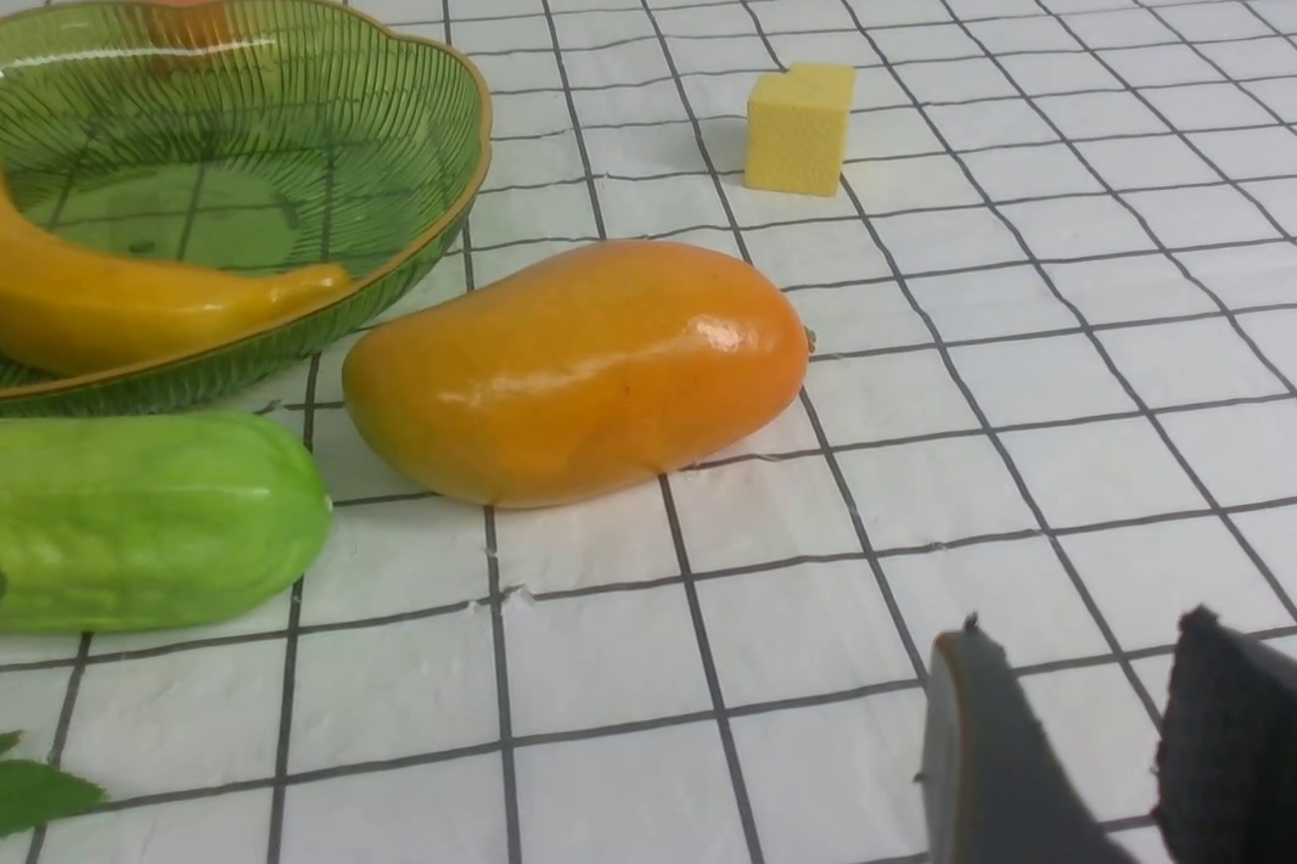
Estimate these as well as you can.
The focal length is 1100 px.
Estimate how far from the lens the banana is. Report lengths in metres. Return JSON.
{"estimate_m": 0.311}

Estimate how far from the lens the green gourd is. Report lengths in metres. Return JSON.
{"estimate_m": 0.238}

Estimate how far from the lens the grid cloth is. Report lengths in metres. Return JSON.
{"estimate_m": 0.313}

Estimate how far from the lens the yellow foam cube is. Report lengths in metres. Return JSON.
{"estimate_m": 0.398}

